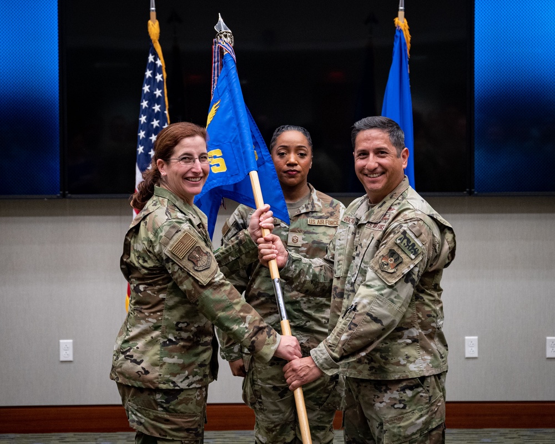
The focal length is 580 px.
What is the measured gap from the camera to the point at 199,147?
2045 millimetres

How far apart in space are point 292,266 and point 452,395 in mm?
1995

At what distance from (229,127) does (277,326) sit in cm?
88

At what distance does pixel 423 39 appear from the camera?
3.63 meters

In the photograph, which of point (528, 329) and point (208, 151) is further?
point (528, 329)

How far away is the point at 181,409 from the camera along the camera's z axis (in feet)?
6.27

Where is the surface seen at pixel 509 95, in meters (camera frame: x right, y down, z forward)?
(1.44, -0.79, 3.61)

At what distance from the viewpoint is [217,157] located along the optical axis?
2.51 metres

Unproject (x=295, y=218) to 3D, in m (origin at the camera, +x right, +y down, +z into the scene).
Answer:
(0.08, -0.02, 2.58)

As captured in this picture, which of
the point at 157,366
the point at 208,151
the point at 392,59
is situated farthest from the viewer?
the point at 392,59

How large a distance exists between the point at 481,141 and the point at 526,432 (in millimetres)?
1850

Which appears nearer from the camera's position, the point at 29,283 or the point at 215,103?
the point at 215,103

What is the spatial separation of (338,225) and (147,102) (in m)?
1.67

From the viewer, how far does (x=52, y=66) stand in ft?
11.8

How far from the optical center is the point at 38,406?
12.2ft

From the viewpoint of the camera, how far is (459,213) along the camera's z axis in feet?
12.3

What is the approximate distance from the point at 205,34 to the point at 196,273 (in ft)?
7.29

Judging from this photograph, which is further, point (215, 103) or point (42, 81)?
point (42, 81)

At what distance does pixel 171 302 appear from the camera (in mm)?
1904

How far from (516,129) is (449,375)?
1.62 metres

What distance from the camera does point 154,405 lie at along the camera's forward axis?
190 cm

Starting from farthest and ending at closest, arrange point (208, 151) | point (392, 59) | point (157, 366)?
point (392, 59) > point (208, 151) > point (157, 366)

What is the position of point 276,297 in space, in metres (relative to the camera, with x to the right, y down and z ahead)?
(0.00, 0.29, 2.25)
